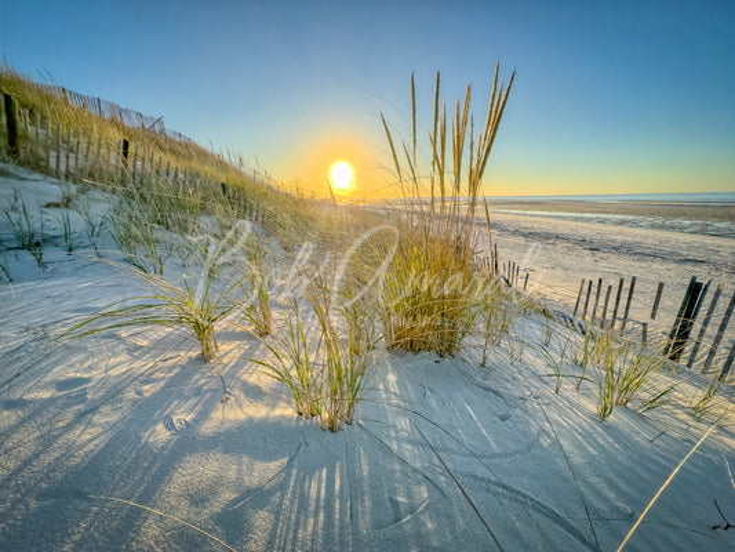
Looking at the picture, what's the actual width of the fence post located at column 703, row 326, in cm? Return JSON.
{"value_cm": 4.0}
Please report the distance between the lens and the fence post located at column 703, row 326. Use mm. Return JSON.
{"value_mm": 2904}
